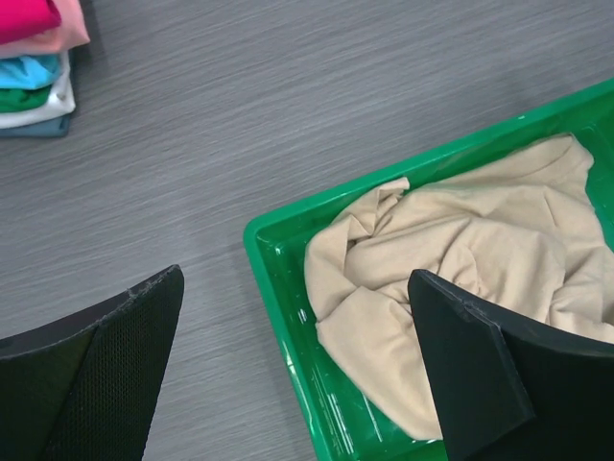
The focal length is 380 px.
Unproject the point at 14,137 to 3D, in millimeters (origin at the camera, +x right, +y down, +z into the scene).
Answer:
(-347, -112, 440)

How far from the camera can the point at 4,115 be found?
1.283 feet

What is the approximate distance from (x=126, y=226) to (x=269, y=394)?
22.9 cm

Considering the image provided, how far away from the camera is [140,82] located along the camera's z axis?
0.437 meters

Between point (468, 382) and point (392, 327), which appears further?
point (392, 327)

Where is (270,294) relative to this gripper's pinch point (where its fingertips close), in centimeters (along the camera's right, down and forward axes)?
(-2.7, 3.1, 15.4)

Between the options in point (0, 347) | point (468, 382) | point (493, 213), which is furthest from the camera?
point (493, 213)

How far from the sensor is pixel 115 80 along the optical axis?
1.449 feet

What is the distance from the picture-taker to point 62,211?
412mm

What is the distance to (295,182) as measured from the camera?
0.389 metres

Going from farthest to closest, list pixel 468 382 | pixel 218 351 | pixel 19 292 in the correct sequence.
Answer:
pixel 19 292
pixel 218 351
pixel 468 382

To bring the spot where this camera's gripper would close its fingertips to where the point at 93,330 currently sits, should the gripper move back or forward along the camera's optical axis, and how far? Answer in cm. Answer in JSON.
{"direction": "back", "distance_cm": 6.4}

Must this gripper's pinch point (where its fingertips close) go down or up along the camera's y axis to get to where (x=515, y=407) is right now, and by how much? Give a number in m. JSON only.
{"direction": "down", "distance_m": 0.019}

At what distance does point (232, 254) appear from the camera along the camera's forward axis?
14.98 inches

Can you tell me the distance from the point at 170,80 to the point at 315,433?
0.396 meters

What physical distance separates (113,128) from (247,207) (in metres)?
0.189

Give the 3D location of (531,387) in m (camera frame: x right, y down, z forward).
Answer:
(0.044, 0.030, 0.073)

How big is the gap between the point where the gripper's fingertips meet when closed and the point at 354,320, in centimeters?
17.2

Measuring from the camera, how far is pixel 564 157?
1.140 feet

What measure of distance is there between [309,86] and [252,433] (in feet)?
1.160

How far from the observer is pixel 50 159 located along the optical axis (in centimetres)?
42.8

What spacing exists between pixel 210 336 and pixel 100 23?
0.408 m

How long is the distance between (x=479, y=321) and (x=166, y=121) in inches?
16.25

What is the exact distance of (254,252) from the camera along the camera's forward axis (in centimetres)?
31.3

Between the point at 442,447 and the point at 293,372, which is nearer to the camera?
the point at 293,372

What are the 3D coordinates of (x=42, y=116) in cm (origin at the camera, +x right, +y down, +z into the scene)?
(-28.6, -12.5, 40.1)

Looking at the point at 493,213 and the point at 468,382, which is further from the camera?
the point at 493,213
